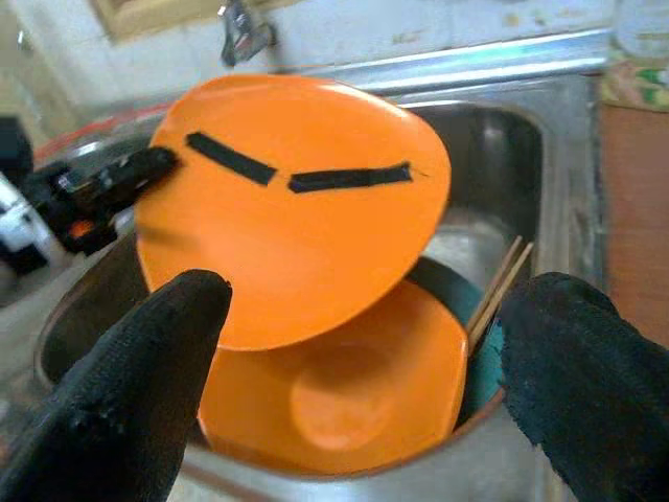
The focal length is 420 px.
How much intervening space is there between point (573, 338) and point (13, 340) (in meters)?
0.36

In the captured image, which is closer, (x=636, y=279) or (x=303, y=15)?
(x=636, y=279)

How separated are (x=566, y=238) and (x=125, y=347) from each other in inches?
9.14

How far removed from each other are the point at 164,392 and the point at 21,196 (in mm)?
268

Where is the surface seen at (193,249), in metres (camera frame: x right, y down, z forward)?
(-0.095, 0.003, 0.283)

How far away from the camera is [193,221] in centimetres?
30.2

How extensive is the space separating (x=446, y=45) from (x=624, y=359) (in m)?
0.48

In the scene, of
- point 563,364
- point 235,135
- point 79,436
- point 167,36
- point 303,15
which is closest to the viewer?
point 79,436

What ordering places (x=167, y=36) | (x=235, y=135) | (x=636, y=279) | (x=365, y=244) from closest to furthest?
(x=636, y=279) → (x=365, y=244) → (x=235, y=135) → (x=167, y=36)

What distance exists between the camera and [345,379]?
1.132 ft

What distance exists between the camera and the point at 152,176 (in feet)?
1.04

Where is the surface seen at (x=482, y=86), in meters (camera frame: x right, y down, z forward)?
(0.150, -0.160, 0.422)

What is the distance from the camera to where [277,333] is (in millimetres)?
252

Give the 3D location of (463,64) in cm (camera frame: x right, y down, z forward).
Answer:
(13.9, -19.4, 44.9)

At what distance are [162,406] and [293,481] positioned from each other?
0.13 meters

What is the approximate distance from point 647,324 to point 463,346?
0.14 meters

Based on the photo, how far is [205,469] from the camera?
18.9cm

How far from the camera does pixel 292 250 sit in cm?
28.4

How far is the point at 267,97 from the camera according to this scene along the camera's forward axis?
13.92 inches

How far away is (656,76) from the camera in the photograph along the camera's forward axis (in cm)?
30.3

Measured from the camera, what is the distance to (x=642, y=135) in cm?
29.8

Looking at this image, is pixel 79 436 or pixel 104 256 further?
pixel 104 256

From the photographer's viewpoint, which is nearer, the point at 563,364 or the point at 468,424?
the point at 563,364
